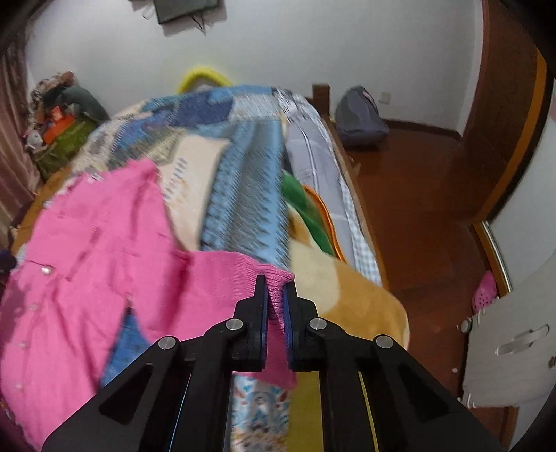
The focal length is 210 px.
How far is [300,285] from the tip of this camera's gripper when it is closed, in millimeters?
47

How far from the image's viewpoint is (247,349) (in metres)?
0.069

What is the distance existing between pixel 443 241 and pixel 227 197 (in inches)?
42.17

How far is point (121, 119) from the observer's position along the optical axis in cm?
57.2

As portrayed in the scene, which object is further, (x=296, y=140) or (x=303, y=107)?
(x=303, y=107)

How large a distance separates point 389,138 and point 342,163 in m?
1.140

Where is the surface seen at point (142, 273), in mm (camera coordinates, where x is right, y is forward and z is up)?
(-129, 184, -43)

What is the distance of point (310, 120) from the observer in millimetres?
501

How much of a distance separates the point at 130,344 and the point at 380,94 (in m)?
1.766

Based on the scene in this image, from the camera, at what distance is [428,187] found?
3.284ft

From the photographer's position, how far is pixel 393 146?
1229 mm

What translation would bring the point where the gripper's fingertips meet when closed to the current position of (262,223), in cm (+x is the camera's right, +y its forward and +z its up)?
(-1.0, 7.4, 4.3)

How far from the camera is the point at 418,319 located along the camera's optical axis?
0.646m

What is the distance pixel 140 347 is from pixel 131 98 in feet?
5.652

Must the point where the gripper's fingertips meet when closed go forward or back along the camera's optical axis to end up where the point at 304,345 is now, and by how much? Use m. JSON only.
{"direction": "back", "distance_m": 0.059}

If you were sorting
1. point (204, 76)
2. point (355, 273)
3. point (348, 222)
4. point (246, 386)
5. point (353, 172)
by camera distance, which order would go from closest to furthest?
point (246, 386) < point (355, 273) < point (348, 222) < point (353, 172) < point (204, 76)

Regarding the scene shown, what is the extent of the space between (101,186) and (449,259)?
124.7 cm

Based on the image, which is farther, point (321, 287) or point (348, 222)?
point (348, 222)

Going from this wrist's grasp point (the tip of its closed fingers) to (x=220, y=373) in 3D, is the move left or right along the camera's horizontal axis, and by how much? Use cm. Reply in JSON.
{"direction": "left", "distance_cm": 1.7}

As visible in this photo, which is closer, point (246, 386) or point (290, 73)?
point (246, 386)

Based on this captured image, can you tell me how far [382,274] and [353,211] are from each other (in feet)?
0.437

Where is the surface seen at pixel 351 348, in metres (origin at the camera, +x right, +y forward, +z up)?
(0.028, 0.063, -0.041)

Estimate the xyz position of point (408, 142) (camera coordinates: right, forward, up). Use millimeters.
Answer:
(1014, 1258, 658)

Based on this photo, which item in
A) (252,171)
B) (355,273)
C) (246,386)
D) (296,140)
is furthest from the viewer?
(296,140)

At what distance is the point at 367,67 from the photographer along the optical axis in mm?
1019

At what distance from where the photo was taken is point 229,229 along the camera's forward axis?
20.2 centimetres

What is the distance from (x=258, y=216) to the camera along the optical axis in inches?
8.22
